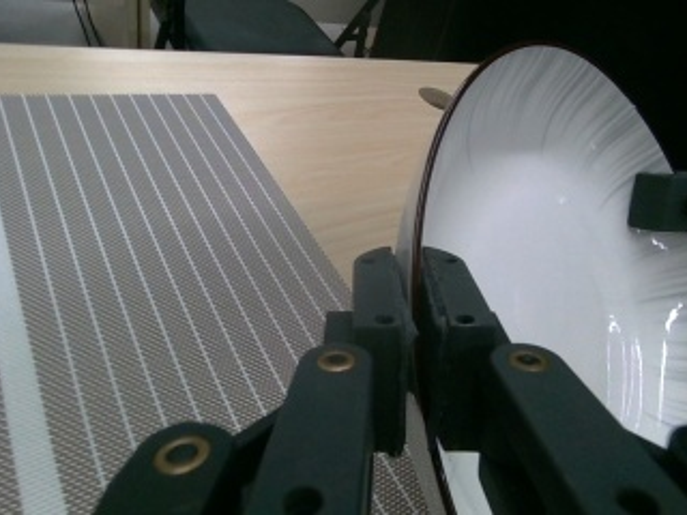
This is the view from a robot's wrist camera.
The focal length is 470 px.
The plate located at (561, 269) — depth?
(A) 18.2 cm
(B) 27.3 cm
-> A
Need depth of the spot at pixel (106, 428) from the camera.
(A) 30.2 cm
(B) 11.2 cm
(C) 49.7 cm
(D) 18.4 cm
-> D
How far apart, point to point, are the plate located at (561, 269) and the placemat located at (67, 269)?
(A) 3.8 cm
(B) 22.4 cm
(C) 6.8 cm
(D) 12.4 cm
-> B
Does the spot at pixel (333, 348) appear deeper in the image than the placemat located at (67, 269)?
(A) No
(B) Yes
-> A
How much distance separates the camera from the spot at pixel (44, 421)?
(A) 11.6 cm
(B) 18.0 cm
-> B
